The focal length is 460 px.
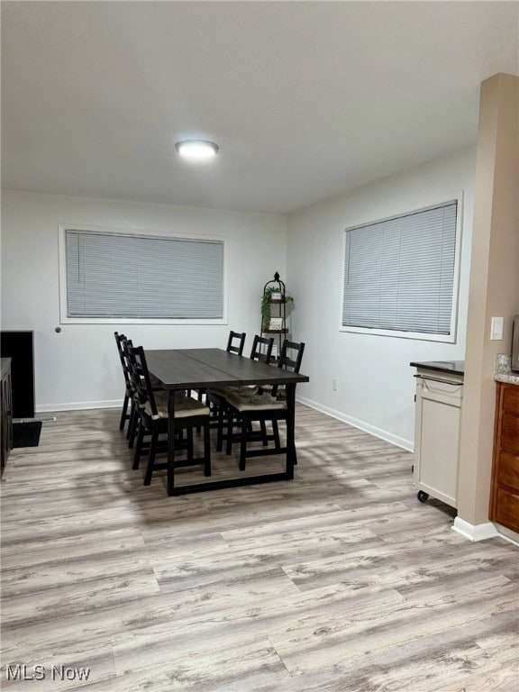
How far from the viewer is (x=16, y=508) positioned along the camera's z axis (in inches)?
115

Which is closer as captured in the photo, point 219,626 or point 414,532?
point 219,626

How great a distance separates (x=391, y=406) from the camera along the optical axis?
443 cm

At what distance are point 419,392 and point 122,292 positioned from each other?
13.0 ft

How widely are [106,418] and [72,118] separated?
319cm

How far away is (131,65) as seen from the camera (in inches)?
94.2

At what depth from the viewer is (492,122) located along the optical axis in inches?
97.5

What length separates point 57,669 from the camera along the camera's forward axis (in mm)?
1654

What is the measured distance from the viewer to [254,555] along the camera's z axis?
2.42 meters

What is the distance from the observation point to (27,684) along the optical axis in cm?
159

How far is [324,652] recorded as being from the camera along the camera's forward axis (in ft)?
5.74

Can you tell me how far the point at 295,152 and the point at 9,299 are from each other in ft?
11.9

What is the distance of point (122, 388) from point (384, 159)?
3987 millimetres

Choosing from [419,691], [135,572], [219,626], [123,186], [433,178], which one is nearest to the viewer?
[419,691]

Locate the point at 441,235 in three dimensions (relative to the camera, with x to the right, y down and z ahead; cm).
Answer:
(151, -91, 381)

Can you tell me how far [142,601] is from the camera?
2037mm

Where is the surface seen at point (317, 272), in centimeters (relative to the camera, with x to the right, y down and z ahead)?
(72, -91, 573)

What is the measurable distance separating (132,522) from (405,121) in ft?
10.2

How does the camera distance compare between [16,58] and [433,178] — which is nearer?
[16,58]

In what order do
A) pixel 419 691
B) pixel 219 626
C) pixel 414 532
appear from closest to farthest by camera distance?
pixel 419 691 < pixel 219 626 < pixel 414 532

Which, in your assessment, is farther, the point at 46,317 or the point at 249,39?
the point at 46,317

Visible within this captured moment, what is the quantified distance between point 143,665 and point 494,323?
230 centimetres

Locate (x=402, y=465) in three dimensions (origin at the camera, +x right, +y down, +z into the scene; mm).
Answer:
(1180, 986, 3816)
